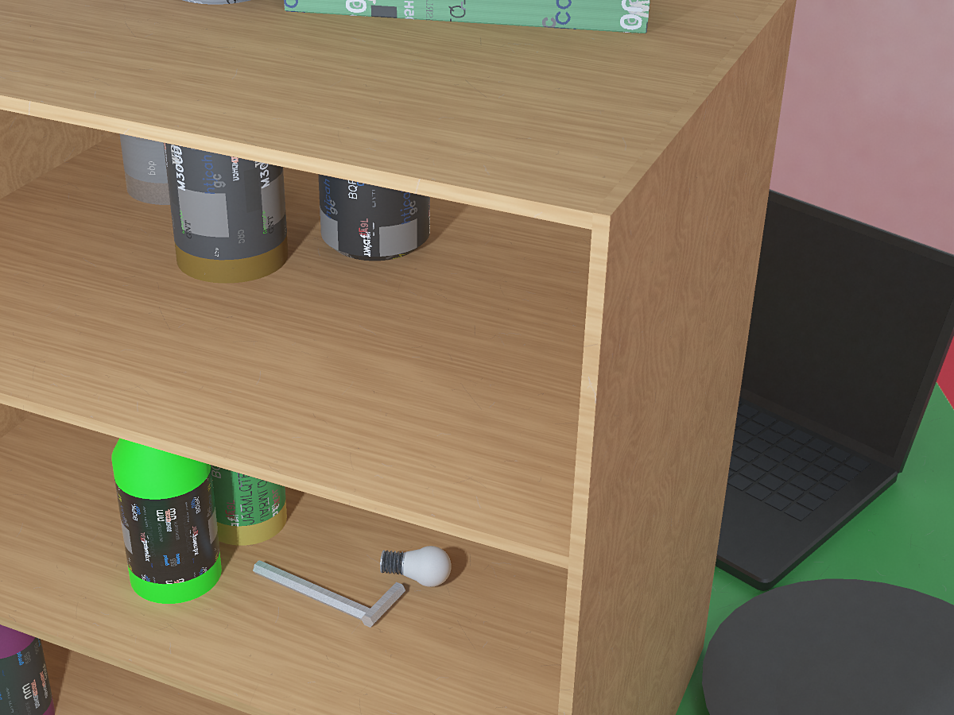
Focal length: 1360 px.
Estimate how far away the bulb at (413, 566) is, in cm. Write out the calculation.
Actual size: about 4.2 cm
Opposite edges: (380, 566), (451, 566)
Size in the image = 451 - 380 = 71 px
Depth = focal length * actual size / size in the image = 1360 * 4.2 / 71 = 80.5 cm
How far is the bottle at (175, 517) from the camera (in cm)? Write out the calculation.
Actual size: about 5.2 cm
Opposite edges: (121, 523), (216, 513)
Size in the image = sqrt((216 - 121)^2 + (523 - 513)^2) = 96 px
Depth = focal length * actual size / size in the image = 1360 * 5.2 / 96 = 73.7 cm
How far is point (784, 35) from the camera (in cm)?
73.2
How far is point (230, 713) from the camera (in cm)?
92.4
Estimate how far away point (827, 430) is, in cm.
120.6
